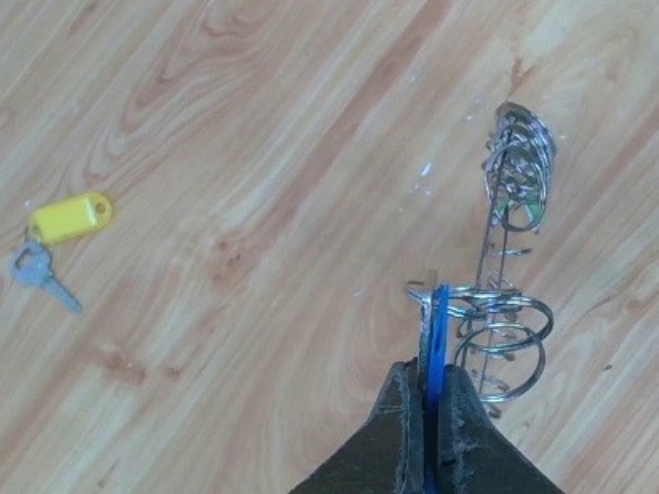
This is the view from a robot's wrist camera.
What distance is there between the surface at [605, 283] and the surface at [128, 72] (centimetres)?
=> 30.9
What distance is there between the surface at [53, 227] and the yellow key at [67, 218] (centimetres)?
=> 1.0
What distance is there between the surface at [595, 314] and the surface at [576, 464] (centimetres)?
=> 8.2
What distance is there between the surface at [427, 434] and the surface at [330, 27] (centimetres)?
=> 35.5
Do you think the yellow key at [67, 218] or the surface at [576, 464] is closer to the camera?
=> surface at [576, 464]
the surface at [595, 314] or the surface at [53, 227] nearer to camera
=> surface at [595, 314]
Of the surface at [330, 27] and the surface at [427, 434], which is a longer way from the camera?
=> surface at [330, 27]
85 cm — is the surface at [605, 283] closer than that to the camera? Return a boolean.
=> true
